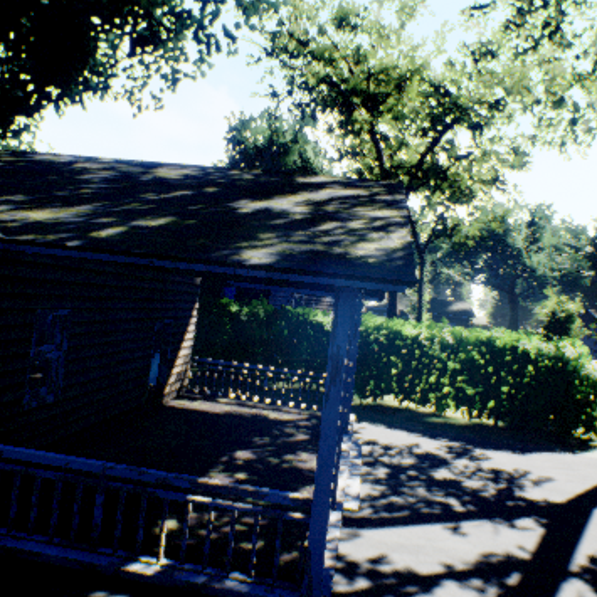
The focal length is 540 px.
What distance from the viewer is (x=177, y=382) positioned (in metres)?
15.6

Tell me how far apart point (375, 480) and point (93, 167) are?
821 centimetres

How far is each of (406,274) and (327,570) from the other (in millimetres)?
3663

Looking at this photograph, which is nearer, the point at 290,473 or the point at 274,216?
the point at 274,216

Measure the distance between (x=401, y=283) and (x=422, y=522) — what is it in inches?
205

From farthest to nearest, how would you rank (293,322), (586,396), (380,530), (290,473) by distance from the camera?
(293,322), (586,396), (290,473), (380,530)

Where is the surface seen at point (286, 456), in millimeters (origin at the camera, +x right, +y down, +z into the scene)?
(-239, 3175, 11054)

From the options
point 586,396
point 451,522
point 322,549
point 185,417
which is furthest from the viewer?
point 586,396

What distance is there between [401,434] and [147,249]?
427 inches

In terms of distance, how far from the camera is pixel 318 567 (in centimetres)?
582

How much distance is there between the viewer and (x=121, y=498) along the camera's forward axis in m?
6.18

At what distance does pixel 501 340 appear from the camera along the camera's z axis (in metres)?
17.5

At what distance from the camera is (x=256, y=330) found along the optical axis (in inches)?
782

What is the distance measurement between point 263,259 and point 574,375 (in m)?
13.8

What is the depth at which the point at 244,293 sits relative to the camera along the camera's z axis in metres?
26.9

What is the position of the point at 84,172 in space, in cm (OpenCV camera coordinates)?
(-395, -235, 983)

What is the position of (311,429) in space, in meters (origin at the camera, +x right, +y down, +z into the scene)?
(0.33, 3.24, 13.56)

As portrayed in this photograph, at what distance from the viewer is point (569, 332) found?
2784 cm

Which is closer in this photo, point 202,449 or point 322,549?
point 322,549

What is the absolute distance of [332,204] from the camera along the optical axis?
328 inches

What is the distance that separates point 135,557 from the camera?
6.14 m

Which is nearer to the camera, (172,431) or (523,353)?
(172,431)

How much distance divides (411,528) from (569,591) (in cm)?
221
